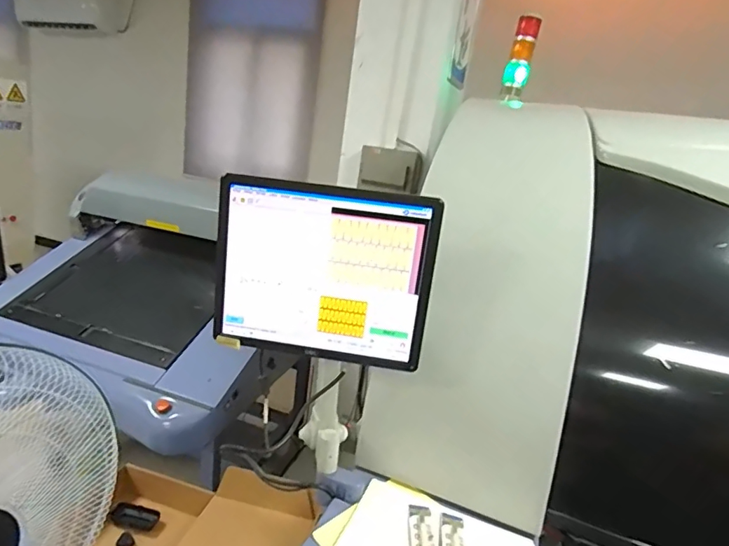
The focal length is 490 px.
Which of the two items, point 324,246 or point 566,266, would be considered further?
point 566,266

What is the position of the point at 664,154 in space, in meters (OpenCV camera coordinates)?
(0.621, -0.248, 1.068)

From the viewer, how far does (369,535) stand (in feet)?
2.865

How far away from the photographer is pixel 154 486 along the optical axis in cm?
121.8

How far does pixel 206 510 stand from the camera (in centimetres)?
113.9

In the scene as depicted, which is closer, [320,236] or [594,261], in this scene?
[320,236]

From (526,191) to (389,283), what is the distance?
1.239 feet

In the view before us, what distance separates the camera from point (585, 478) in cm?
128.2

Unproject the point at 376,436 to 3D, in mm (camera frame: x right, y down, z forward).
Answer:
(24, 346, 1040)

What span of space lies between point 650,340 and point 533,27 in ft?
3.528

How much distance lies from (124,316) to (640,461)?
189.3 cm

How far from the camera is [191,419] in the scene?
1.451m

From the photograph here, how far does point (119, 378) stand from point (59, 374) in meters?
0.893

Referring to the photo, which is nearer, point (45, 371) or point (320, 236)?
point (45, 371)

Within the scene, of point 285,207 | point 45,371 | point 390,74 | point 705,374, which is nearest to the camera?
point 45,371

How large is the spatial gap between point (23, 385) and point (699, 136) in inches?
53.10

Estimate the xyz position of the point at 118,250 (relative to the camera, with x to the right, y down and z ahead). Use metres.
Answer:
(-1.144, -0.106, 2.202)

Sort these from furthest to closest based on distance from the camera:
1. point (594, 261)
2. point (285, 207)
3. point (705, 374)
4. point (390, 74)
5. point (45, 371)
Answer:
1. point (390, 74)
2. point (705, 374)
3. point (594, 261)
4. point (285, 207)
5. point (45, 371)

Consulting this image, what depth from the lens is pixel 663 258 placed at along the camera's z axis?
41.36 inches

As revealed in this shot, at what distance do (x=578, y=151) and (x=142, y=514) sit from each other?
132.6cm

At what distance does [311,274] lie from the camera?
862mm

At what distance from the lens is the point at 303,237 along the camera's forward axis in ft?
2.771

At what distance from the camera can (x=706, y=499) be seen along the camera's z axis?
1.225m
